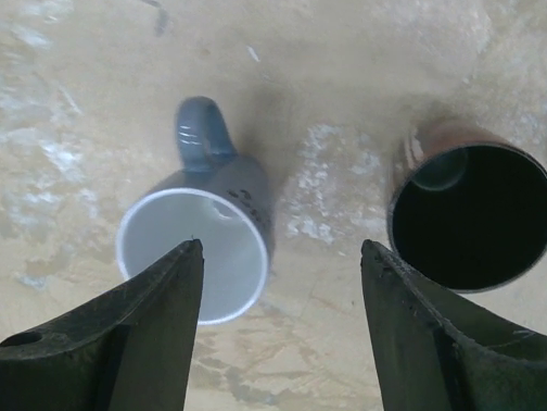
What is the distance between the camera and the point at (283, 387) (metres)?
0.350 metres
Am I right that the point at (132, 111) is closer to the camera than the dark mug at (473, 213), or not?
Nope
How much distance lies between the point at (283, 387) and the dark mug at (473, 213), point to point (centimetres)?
19.5 centimetres
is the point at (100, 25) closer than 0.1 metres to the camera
Nope
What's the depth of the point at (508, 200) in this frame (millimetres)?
216 millimetres
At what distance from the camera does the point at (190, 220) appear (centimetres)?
22.1 centimetres
